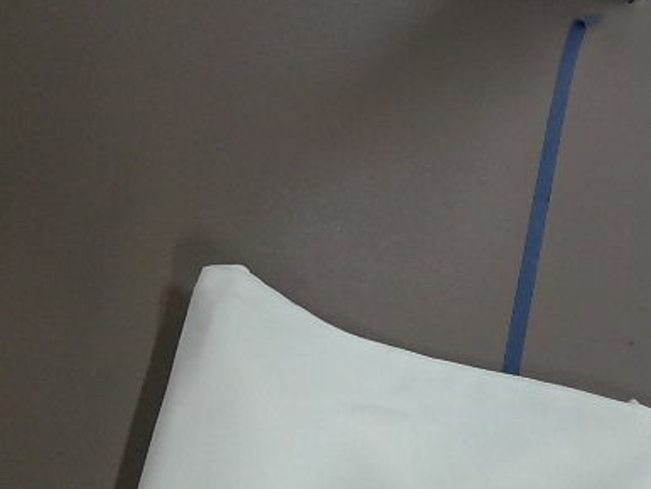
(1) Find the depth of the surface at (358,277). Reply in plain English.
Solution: Looking through the camera, the surface at (358,277) is about 33.1 cm away.
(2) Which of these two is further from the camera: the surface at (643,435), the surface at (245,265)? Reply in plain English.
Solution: Of the surface at (643,435) and the surface at (245,265), the one farther from the camera is the surface at (643,435).
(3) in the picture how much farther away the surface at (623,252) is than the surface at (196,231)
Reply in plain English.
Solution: The additional distance from the camera to the surface at (623,252), beyond the surface at (196,231), is 10.9 cm.
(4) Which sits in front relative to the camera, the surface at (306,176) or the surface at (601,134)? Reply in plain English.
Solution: From the camera's viewpoint, the closer of the surface at (306,176) and the surface at (601,134) is the surface at (306,176).
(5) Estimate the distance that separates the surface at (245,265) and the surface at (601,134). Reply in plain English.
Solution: The Euclidean distance from the surface at (245,265) to the surface at (601,134) measures 21.9 cm.
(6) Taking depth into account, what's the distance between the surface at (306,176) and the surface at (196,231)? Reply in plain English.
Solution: The direct distance between the surface at (306,176) and the surface at (196,231) works out to 5.5 cm.
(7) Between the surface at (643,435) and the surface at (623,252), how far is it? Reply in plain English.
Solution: The distance from the surface at (623,252) to the surface at (643,435) is 9.5 cm.
